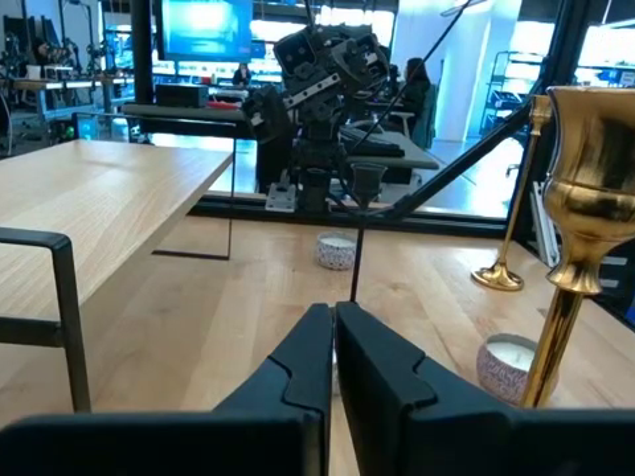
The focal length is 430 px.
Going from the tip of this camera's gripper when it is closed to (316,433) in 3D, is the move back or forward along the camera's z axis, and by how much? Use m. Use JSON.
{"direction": "back", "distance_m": 0.069}

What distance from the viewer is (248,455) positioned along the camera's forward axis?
35mm

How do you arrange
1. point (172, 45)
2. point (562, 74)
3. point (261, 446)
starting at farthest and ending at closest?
point (172, 45), point (562, 74), point (261, 446)

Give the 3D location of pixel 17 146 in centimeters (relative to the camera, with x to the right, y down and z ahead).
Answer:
(-296.1, -91.0, 401.8)

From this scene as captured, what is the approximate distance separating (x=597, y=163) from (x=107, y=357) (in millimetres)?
384

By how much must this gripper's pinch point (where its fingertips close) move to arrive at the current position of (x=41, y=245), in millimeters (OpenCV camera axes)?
(-103, -18, 39)

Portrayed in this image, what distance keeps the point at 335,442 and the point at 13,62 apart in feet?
17.459

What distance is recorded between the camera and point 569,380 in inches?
16.12

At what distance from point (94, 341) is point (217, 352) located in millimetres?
116

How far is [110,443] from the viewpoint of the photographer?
0.112 ft

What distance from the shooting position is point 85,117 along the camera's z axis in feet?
14.790

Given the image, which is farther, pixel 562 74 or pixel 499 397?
pixel 562 74

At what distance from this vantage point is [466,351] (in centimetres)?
43.8

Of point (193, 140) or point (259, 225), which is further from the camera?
point (193, 140)

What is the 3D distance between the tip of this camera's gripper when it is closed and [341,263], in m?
0.477

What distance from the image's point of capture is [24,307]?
0.168m

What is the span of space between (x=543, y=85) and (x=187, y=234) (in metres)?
0.616

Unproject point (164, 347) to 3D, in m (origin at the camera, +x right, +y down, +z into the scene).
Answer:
(-0.142, 0.101, 0.388)

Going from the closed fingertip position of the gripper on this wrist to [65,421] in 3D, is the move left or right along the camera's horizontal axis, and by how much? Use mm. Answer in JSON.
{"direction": "left", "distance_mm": 23}

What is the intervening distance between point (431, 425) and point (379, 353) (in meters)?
0.025

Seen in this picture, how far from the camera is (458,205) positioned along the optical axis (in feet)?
2.864

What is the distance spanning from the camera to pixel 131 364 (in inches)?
14.19

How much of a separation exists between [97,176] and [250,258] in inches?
10.41

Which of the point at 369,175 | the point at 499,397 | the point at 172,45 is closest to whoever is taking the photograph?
the point at 499,397

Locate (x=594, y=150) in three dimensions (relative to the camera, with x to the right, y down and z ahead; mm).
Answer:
(59, -19, 96)

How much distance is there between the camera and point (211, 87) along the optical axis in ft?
3.728

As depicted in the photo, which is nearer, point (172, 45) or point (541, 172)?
point (541, 172)
